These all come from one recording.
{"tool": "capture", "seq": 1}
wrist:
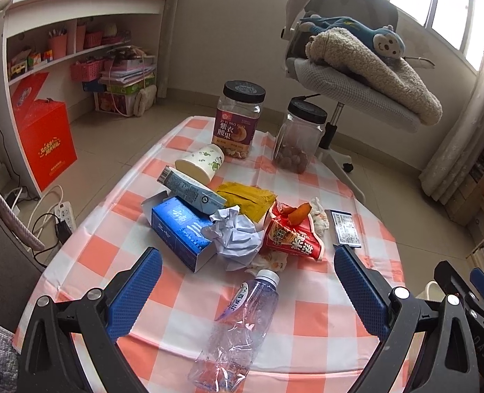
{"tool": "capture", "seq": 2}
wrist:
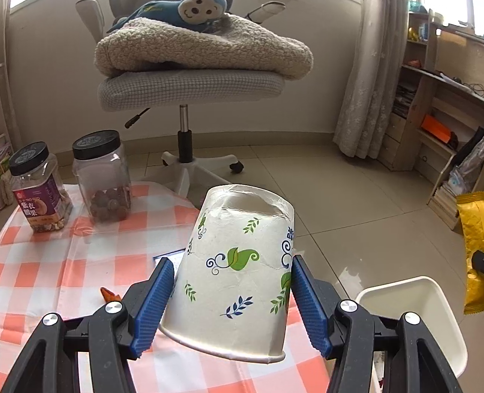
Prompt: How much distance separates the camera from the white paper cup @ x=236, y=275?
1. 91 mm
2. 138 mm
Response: 1

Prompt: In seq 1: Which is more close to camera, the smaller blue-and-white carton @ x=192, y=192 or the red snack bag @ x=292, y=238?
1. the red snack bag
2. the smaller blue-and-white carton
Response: 1

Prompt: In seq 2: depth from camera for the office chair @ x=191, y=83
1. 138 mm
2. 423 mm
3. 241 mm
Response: 2

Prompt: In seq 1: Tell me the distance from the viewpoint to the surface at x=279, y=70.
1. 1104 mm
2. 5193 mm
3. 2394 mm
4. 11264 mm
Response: 1

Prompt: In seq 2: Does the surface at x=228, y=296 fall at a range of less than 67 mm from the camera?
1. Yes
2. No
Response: 2

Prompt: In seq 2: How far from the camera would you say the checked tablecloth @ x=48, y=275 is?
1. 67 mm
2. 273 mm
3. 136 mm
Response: 2

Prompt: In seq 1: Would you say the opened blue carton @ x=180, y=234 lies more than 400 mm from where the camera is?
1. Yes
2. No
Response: 2

